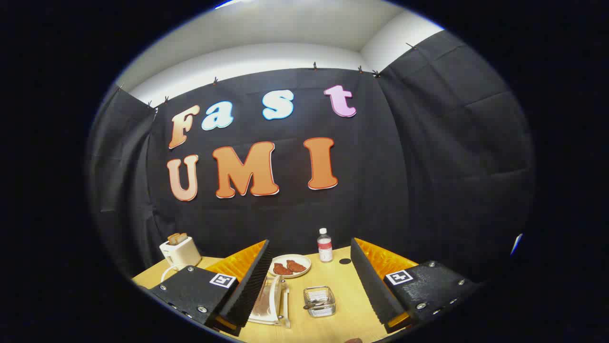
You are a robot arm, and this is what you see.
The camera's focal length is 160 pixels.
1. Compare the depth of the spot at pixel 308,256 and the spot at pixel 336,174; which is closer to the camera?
The spot at pixel 308,256.
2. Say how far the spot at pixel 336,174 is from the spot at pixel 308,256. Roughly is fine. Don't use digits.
Forty-nine centimetres.
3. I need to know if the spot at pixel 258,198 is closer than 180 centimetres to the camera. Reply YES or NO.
YES.
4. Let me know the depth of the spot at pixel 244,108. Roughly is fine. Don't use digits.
Seventy-five centimetres.
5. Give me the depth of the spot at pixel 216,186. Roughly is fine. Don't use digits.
Seventy-one centimetres.
